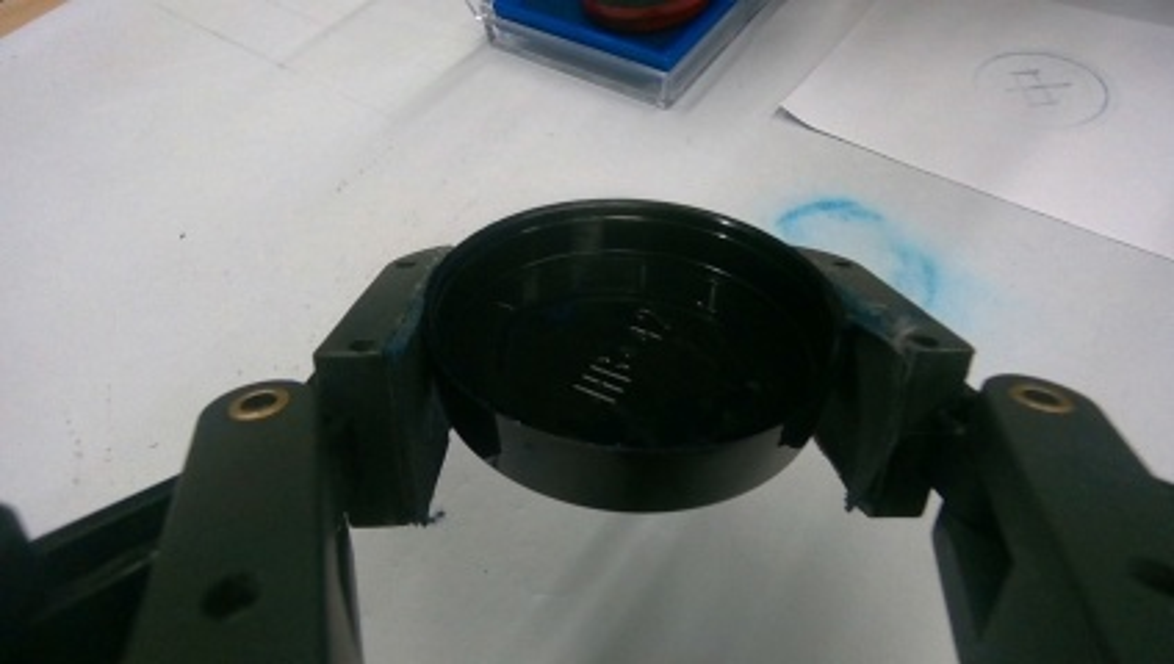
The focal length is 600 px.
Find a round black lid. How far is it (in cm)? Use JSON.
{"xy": [635, 319], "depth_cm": 10.7}
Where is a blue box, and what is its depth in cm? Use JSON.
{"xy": [629, 42], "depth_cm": 20.9}
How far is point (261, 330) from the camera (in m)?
0.179
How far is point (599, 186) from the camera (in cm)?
19.6
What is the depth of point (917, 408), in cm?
7.8
